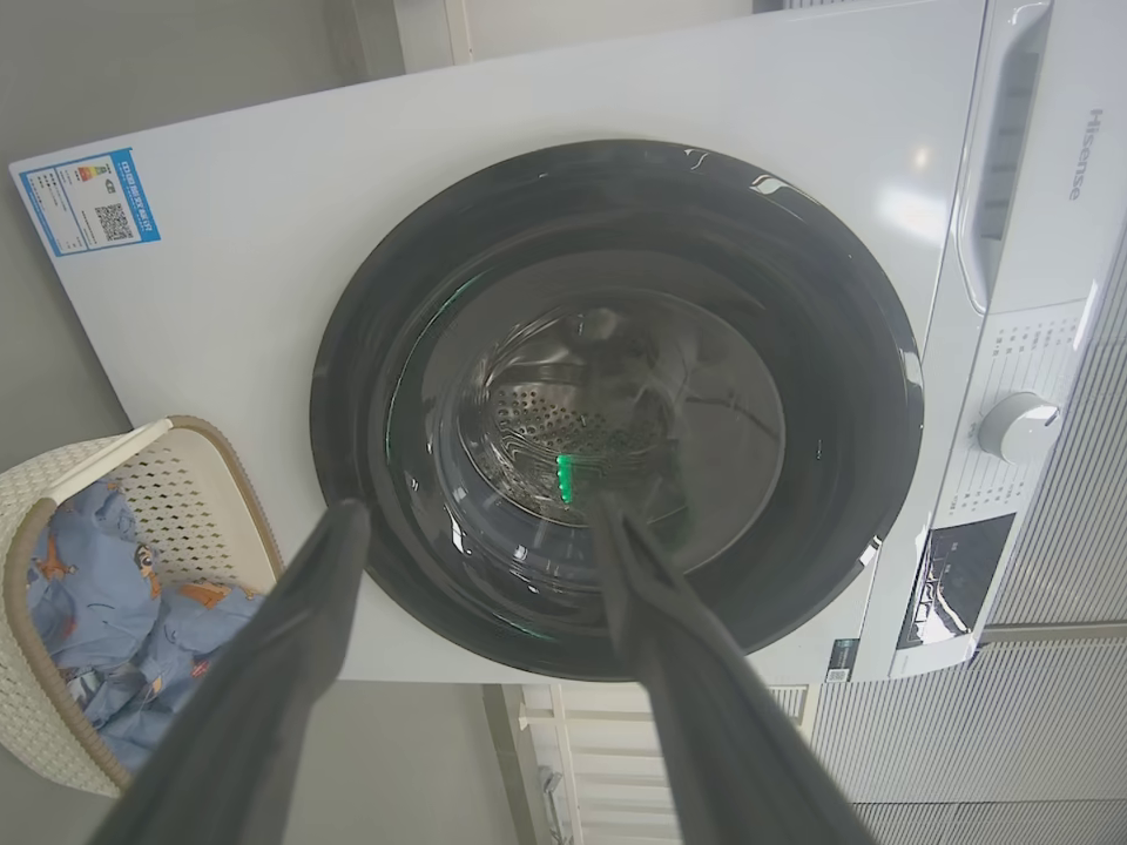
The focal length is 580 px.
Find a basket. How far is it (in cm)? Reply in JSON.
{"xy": [174, 465], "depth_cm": 51.9}
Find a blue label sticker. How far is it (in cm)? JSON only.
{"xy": [86, 191], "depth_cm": 43.9}
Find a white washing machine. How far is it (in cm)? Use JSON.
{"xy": [680, 268], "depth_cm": 41.3}
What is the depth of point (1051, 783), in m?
2.058
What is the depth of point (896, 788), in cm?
215.2
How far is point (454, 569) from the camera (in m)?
0.561
